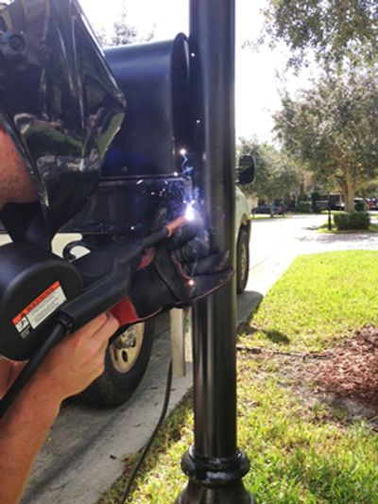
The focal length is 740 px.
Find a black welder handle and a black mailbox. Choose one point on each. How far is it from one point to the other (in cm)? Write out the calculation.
Black welder handle: pixel (106, 278), depth ≈ 122.9 cm
Black mailbox: pixel (143, 142), depth ≈ 148.3 cm
Offset in the image plane ≈ 26.6 cm
Depth offset = 148.3 − 122.9 = 25.4 cm
Straight-line distance = √(offset in the image plane² + depth offset²) = √(26.6² + 25.4²) = 36.8 cm
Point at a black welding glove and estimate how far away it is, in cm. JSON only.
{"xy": [175, 275], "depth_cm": 140.9}
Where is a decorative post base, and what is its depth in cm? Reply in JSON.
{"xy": [214, 479], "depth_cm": 160.4}
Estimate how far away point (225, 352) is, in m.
1.618
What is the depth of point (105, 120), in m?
1.251
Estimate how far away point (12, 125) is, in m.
1.143
